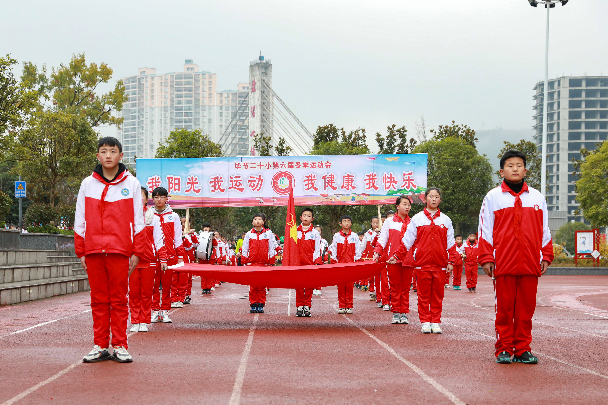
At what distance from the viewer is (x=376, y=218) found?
14523mm

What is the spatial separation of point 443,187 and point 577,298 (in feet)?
87.8

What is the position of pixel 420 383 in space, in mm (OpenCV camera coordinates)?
(972, 1512, 4805)

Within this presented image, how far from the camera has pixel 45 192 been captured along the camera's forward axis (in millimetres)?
26312

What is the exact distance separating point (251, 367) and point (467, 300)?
10.7 metres

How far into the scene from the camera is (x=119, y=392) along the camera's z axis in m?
4.41

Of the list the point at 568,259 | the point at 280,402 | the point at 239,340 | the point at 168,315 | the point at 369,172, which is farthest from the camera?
the point at 568,259

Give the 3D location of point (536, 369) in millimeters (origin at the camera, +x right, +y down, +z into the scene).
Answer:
(2177, 1563, 5379)

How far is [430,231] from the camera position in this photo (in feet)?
25.9

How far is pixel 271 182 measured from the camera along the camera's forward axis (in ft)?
73.2

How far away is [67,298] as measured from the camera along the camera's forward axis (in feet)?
45.6

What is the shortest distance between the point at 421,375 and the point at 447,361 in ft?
2.75

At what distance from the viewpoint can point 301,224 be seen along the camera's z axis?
10.6 meters

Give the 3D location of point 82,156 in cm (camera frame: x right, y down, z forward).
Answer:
(-1034, -215, 2678)

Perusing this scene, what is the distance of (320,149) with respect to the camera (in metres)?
40.8

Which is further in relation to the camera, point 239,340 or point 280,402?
point 239,340

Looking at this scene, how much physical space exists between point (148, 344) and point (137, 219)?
185 centimetres

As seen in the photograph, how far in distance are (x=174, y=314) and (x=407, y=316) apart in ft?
14.1

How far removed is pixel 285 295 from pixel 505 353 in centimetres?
1157

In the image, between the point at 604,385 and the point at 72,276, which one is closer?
the point at 604,385

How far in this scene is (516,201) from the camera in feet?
18.6

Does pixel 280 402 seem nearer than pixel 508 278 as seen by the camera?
Yes

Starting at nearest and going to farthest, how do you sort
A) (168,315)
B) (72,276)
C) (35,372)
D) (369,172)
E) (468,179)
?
(35,372), (168,315), (72,276), (369,172), (468,179)
